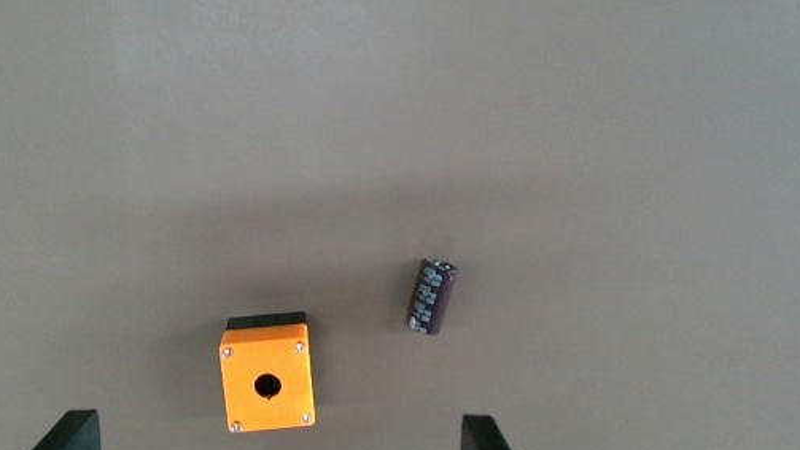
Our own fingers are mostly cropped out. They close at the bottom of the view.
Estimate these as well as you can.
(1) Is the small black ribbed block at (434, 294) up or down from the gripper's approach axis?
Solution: Down
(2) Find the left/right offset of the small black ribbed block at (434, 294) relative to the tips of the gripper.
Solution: Right 10.7 centimetres
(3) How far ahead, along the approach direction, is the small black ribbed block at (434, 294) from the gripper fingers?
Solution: 35.9 centimetres
